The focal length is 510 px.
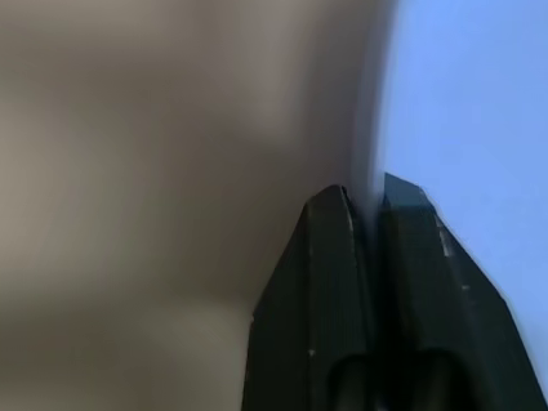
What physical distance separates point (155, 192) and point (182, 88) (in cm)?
2.2

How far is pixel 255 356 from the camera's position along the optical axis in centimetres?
6.4

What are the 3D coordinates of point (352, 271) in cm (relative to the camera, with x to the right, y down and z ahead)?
(1.1, 0.9, 6.8)

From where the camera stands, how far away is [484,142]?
11.6 centimetres

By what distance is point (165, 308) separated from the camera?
0.091m

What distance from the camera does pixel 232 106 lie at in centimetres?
10.3

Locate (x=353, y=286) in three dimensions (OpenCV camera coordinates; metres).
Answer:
(0.010, 0.011, 0.067)

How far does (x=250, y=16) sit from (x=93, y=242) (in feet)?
0.185

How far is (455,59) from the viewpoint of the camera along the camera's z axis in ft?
0.376

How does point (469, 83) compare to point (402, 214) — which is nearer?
point (402, 214)

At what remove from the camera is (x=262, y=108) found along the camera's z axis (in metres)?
0.106

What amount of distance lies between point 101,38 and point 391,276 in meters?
0.069

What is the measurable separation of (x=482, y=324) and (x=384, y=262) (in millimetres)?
15

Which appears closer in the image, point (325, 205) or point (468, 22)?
point (325, 205)

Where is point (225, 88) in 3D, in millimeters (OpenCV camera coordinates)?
(-10, -24, 103)

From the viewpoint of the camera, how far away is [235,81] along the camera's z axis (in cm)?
10.4

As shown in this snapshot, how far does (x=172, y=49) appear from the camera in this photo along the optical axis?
100 millimetres

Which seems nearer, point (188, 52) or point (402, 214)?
point (402, 214)

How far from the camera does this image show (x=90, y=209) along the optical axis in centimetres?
9.0
